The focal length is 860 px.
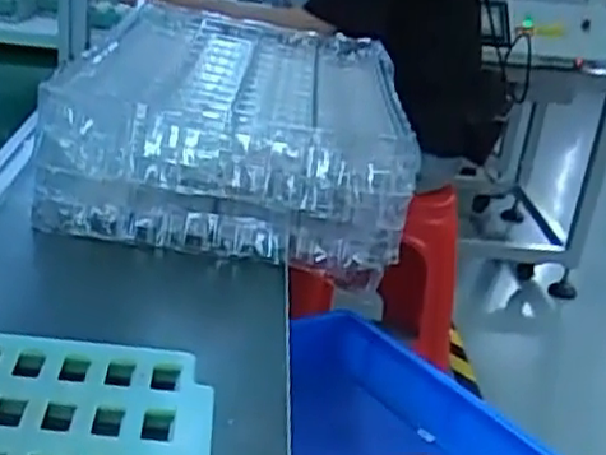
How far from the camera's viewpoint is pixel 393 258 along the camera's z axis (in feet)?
2.704

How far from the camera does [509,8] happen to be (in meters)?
2.178

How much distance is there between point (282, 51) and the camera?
1.167 meters

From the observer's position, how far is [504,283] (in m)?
2.545

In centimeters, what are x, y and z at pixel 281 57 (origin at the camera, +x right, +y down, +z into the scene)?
(-3.0, -22.4, 114.9)

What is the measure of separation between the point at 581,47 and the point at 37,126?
182.4 centimetres

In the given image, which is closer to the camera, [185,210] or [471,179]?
[185,210]

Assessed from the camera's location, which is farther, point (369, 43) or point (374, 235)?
point (369, 43)

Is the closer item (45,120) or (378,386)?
(45,120)

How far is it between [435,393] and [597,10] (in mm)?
1718

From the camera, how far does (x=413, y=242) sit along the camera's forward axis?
172.1 centimetres

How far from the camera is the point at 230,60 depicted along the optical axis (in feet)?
3.799

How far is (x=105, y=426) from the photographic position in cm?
54.8

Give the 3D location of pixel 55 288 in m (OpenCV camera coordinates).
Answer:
(-0.246, 0.061, 0.834)

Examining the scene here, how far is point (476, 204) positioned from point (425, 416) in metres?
1.992

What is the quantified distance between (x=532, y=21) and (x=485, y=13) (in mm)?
204

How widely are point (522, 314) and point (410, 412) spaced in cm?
162.1

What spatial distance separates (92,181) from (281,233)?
0.183 metres

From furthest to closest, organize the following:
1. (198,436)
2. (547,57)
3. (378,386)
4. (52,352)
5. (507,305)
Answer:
(507,305)
(547,57)
(378,386)
(52,352)
(198,436)

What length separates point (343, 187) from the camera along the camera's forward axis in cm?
78.8

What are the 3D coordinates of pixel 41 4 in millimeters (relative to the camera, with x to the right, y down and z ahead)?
(-493, -421, 1605)

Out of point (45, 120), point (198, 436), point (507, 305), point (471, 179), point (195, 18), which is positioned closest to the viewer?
point (198, 436)

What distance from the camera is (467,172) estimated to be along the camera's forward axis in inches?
110.18
